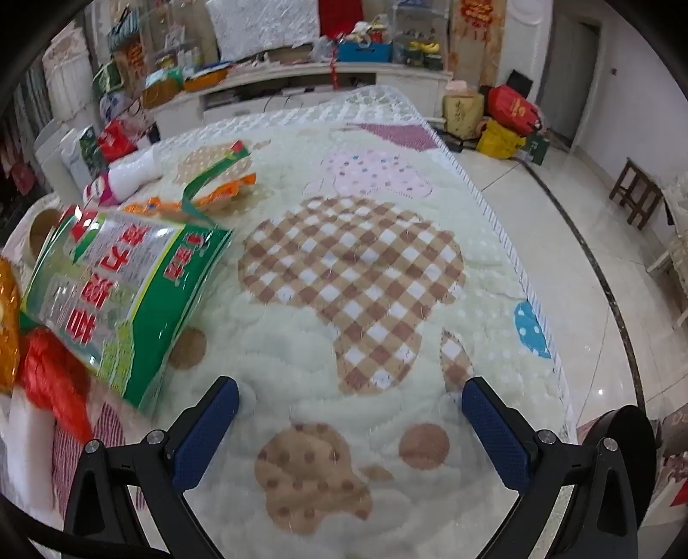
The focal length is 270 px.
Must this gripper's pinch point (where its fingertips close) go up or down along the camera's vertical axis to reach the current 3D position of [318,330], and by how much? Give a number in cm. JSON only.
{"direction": "up", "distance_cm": 2.5}

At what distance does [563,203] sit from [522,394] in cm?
163.6

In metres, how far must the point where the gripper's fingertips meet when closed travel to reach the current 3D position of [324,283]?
0.049

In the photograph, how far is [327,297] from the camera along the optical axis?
0.128 meters

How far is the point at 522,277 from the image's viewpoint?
0.445ft

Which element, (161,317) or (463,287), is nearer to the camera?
(161,317)

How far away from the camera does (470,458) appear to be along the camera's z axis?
0.088 metres

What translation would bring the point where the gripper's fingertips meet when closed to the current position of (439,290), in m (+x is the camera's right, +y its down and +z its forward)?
(0.047, -0.045, 0.000)

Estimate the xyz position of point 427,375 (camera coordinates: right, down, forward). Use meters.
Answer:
(0.035, 0.030, 0.108)

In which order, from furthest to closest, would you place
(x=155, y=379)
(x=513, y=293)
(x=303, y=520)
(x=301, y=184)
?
(x=301, y=184) → (x=513, y=293) → (x=155, y=379) → (x=303, y=520)

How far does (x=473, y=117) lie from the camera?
116.6 centimetres

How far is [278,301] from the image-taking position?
0.416 feet

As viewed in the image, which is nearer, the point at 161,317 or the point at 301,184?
the point at 161,317

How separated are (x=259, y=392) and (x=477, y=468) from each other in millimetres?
99

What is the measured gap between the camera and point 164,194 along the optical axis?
0.605ft

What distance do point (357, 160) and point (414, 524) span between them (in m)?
0.241

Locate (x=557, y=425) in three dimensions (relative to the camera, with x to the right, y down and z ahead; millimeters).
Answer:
(105, 59, 90)

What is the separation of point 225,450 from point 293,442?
0.030m

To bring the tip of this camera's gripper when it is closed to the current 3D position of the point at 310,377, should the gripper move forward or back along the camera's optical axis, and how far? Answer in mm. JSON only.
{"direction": "back", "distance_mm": 21}

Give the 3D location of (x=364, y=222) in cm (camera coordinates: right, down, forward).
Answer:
(1.1, -5.0, 15.3)

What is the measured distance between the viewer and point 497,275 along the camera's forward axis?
5.32 inches

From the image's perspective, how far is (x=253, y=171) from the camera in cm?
19.2

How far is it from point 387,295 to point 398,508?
97 mm

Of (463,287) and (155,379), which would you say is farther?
(463,287)

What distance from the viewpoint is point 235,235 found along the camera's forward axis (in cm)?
15.0

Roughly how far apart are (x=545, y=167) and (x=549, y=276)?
1204 mm

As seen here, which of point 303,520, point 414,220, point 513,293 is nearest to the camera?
point 303,520
